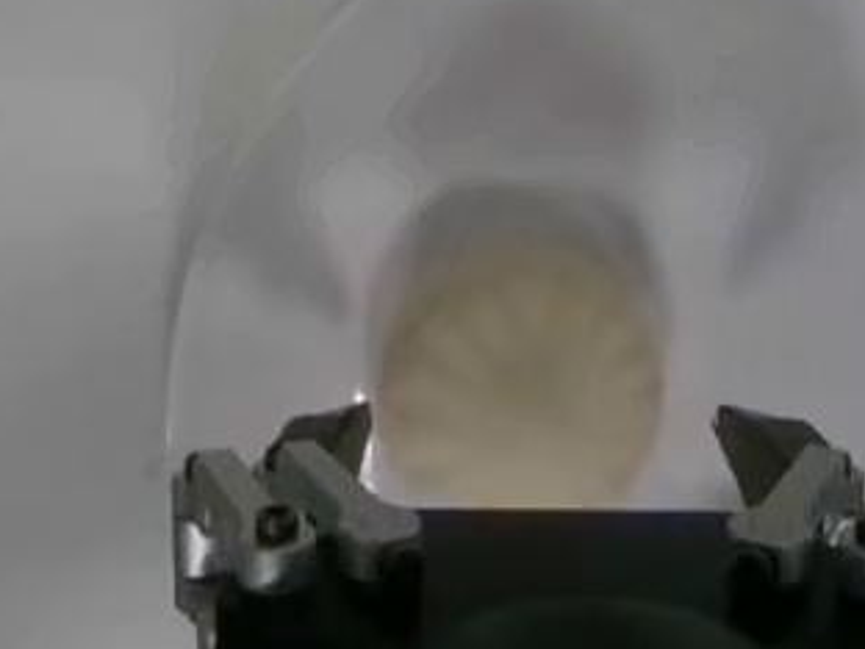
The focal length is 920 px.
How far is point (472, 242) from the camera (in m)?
0.271
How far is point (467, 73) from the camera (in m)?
0.264
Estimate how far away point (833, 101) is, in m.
0.277
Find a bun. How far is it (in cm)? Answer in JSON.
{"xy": [522, 364], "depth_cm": 26.5}
